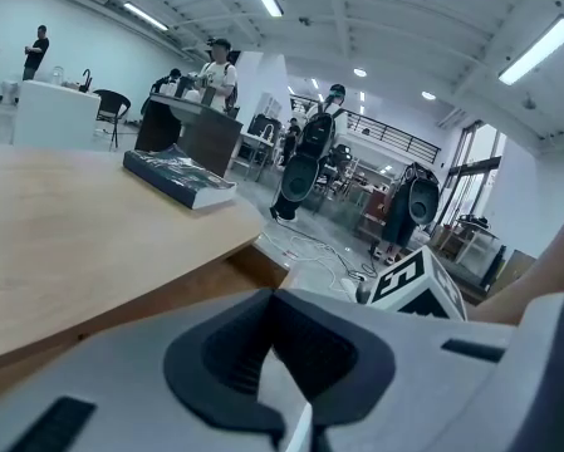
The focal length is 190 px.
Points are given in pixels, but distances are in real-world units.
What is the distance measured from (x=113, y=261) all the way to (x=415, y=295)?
27.5cm

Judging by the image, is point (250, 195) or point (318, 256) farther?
point (250, 195)

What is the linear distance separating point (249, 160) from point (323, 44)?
2609 mm

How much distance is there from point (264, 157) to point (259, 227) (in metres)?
3.34

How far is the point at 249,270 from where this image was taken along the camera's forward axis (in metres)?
0.44

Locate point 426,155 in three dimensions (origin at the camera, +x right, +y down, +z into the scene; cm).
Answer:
(438.1, -197.9, 470.2)

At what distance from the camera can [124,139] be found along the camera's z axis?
2.28 meters

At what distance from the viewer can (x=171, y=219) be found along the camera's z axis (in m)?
0.29

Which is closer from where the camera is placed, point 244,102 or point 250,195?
point 250,195

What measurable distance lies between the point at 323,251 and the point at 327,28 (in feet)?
10.96

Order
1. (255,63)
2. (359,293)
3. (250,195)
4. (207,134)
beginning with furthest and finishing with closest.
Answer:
(255,63), (250,195), (207,134), (359,293)

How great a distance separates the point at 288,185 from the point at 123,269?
1808 mm

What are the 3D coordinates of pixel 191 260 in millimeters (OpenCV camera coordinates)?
(-115, 47, 230)

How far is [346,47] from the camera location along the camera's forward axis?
2.11m

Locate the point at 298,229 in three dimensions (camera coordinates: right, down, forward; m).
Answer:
(0.173, 0.035, 2.017)

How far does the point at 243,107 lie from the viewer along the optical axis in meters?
3.36

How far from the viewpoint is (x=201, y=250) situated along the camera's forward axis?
258 mm

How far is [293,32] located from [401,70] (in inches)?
79.76

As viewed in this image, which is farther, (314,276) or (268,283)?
(314,276)

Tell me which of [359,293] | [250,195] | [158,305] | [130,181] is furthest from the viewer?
[250,195]

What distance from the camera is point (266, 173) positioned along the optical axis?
354.5 centimetres

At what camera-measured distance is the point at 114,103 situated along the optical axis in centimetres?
145.2

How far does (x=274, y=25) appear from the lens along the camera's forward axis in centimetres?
227.6
